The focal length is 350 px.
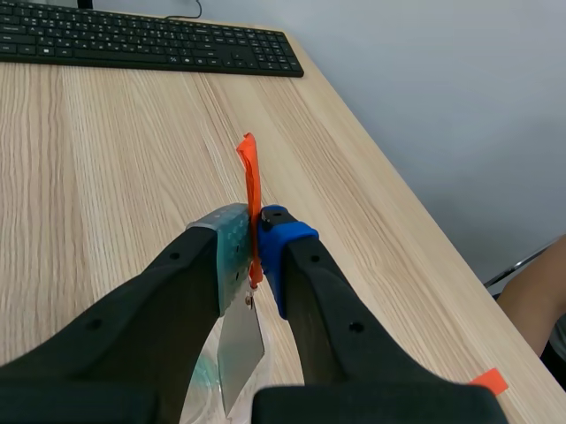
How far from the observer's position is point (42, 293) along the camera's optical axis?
0.869ft

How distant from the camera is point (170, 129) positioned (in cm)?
41.5

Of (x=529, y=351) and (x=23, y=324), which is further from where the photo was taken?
(x=529, y=351)

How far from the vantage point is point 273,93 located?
0.525 meters

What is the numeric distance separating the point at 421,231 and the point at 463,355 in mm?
149

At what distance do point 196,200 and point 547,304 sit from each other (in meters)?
0.500

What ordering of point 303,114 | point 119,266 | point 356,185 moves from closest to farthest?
point 119,266 → point 356,185 → point 303,114

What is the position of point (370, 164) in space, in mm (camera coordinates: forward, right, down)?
(485, 116, -64)

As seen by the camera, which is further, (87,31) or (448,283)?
(87,31)

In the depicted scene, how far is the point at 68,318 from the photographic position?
0.852ft

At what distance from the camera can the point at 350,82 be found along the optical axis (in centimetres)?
70.1

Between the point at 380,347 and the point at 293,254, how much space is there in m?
0.037

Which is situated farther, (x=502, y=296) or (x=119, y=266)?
(x=502, y=296)

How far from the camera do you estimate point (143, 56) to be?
46.7 centimetres

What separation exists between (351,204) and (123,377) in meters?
0.379

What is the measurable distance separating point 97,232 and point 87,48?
0.930 ft

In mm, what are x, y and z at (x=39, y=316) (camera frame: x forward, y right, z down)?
(254, -185, 79)

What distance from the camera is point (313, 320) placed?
0.248 feet

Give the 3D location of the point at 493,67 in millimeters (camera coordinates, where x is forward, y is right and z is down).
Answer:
(608, 366, -255)

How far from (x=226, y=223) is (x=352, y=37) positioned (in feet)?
2.109

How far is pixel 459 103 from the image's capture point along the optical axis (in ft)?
2.186

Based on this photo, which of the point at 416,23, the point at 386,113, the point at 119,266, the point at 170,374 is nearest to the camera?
the point at 170,374

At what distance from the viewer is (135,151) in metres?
0.378
